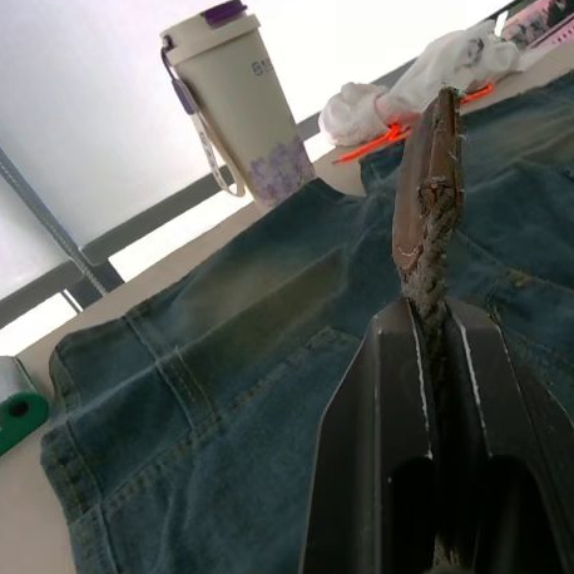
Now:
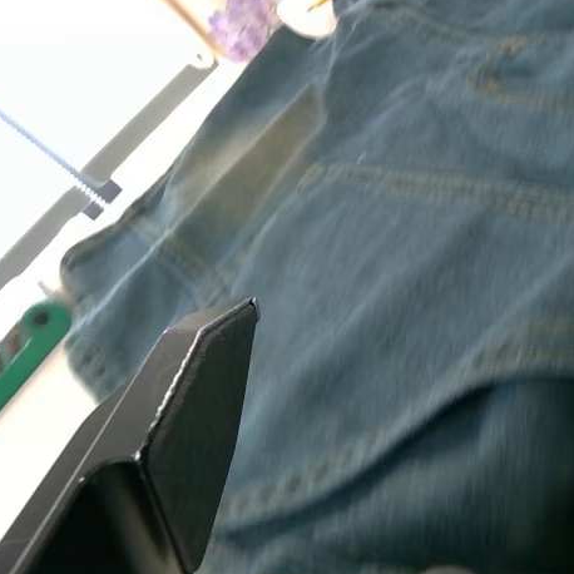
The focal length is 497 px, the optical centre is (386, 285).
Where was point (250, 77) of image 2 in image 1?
[278, 214]
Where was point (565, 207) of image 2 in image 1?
hidden
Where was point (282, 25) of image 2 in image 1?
[316, 178]
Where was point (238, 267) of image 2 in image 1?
[238, 409]
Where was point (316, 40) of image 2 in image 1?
[344, 197]
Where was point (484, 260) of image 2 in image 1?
hidden
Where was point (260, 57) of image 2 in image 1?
[291, 199]
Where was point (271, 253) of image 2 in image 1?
[272, 406]
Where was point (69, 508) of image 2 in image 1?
on the gripper
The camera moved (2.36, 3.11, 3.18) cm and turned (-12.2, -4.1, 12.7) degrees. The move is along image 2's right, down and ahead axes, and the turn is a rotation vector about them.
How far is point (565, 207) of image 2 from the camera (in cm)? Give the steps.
In image 1: hidden, so can't triangulate
Estimated depth ≈ 14.1 cm
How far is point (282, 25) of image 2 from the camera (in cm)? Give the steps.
In image 1: (316, 178)
Lens distortion: small
Without the rotation = (316, 178) rotated by (12.2, 4.1, -12.7) degrees = (313, 78)
Disparity in y = 78 - 25 = 53 px
Pixels from centre = 78 - 285 = -207 px
Depth = (focal length × move down - pixels from centre × move ahead) / disparity = (497 × 3.11 - (-207) × 3.18) / 53 = (1545.67 - (-658.26)) / 53 = 2203.93 / 53 = 41.6 cm
